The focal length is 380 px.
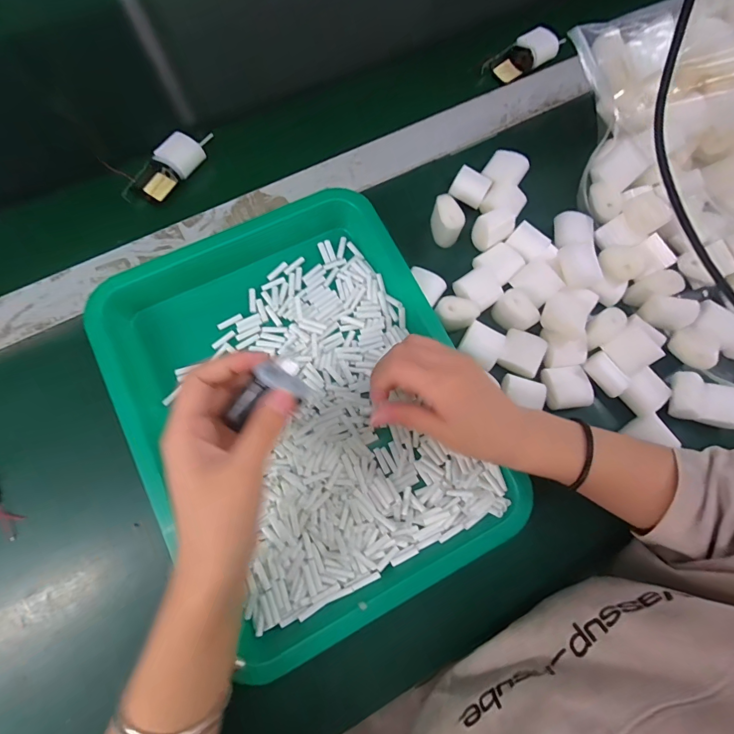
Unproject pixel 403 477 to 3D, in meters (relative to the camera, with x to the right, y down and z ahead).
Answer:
(0.031, 0.093, 0.320)

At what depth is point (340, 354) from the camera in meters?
0.338

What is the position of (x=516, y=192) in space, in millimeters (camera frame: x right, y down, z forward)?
(147, -171, 376)

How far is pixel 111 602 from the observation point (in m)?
0.295

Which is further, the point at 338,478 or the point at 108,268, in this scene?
the point at 108,268

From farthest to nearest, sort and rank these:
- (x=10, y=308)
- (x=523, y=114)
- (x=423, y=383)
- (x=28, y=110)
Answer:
(x=28, y=110) → (x=523, y=114) → (x=10, y=308) → (x=423, y=383)

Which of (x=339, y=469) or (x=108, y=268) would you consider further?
(x=108, y=268)

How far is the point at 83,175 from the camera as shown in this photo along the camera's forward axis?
39.39 inches

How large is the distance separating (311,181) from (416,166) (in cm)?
10.9

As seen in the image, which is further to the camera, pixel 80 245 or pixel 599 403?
pixel 80 245

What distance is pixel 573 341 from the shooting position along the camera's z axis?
343 mm

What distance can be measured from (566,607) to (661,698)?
7.1 centimetres

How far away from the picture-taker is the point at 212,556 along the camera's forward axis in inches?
7.74

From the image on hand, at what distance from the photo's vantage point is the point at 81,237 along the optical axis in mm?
1063

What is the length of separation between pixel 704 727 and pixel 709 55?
497 millimetres

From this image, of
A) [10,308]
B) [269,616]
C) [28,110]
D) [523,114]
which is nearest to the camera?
[269,616]

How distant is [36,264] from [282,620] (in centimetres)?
118.3

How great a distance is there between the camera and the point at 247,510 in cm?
20.5

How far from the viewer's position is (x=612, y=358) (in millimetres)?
337

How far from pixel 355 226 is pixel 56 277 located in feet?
0.925

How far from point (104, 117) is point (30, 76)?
0.151 m

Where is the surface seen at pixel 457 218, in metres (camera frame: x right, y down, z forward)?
(0.083, -0.136, 0.351)

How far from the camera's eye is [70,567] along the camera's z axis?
0.298 meters
